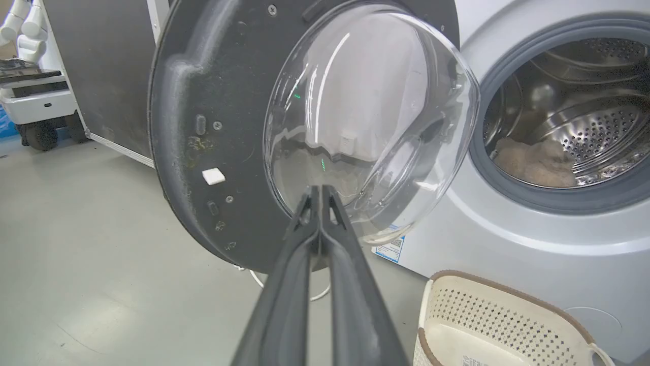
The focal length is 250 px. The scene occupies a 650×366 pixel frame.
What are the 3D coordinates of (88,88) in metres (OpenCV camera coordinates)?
(-1.087, -0.408, 1.089)

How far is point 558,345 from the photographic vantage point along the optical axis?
466 mm

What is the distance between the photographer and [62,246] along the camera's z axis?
30.92 inches

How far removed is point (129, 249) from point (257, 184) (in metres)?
0.810

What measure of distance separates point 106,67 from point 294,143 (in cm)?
114.6

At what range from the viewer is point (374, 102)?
26.8 cm

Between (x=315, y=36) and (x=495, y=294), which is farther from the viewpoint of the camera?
(x=495, y=294)

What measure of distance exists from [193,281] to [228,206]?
0.587 meters

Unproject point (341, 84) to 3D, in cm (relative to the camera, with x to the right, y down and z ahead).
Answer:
(1.7, -9.2, 24.5)

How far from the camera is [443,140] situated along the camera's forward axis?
1.064ft

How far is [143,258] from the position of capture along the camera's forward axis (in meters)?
0.757

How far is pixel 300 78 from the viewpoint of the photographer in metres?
0.233

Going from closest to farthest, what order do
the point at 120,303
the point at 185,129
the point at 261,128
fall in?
1. the point at 185,129
2. the point at 261,128
3. the point at 120,303

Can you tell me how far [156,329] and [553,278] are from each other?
2.952 feet

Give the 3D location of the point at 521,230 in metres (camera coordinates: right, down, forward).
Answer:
(0.420, 0.114, 0.517)

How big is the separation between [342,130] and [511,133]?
0.768 m

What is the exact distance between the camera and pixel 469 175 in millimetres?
534

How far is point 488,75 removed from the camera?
1.456 feet

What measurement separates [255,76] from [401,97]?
16.2 cm

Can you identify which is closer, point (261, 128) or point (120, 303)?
point (261, 128)

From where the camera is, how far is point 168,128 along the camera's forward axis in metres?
0.199

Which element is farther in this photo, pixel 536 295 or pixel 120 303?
pixel 120 303

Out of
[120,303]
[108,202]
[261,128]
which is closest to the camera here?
[261,128]
